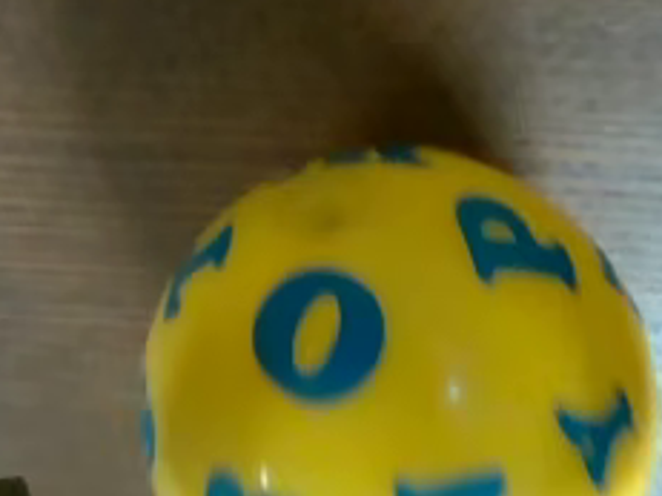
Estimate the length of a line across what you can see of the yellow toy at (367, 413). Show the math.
True size ≈ 5.6 cm
Endpoints: (147, 451), (647, 367)
Apparent size = sqrt((647 - 147)^2 + (451 - 367)^2) = 507 px
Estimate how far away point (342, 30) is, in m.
0.139
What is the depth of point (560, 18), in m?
0.137
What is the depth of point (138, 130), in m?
0.147
